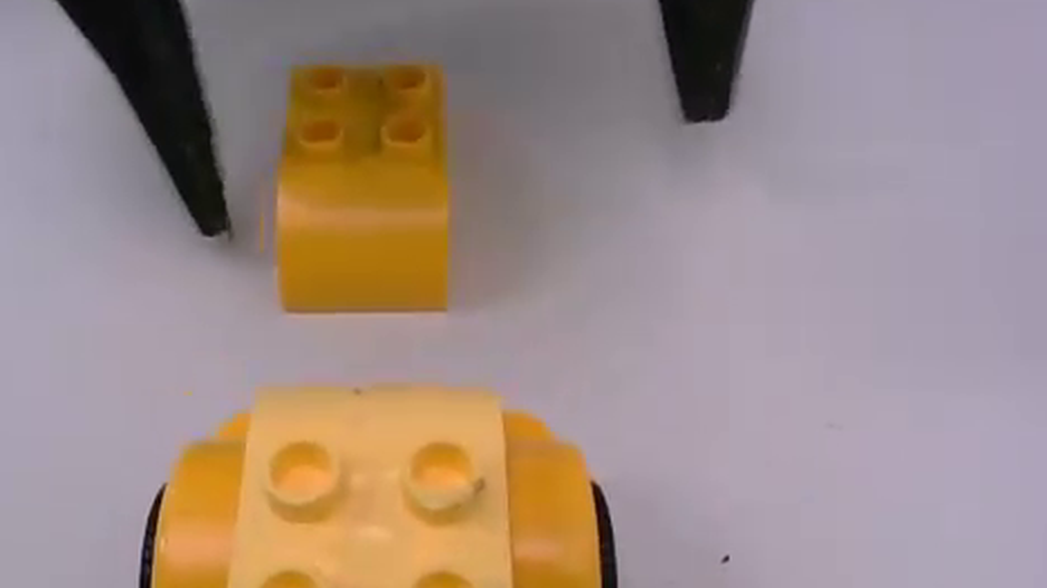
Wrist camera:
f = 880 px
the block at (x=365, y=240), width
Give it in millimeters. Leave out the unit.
31
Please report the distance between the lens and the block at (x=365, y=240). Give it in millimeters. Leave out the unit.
159
